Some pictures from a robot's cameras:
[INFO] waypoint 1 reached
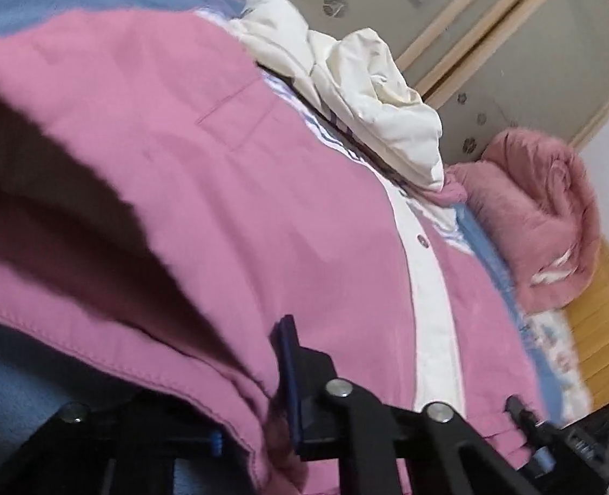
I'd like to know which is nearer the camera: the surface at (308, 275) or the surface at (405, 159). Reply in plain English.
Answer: Should be the surface at (308, 275).
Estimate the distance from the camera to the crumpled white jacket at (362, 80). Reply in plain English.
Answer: 36.0 cm from the camera.
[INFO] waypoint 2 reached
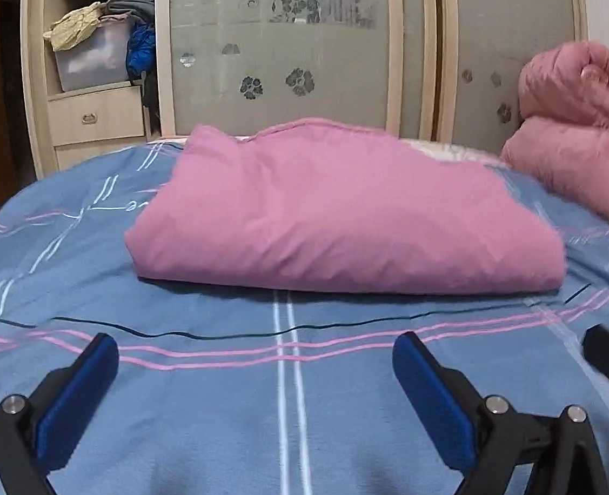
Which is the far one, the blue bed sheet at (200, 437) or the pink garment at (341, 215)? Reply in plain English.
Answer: I think the pink garment.
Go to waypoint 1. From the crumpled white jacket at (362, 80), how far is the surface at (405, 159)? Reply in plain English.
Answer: 10.8 cm or so.
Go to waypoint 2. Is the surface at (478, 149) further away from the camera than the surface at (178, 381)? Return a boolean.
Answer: True
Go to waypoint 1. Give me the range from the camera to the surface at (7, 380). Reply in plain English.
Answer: Somewhere near 6.0 cm.
